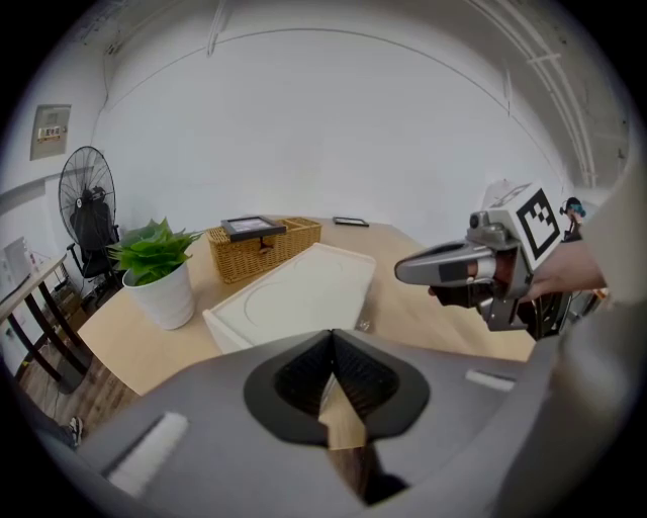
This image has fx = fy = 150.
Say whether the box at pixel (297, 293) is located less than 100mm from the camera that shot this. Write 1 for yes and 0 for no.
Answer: 0
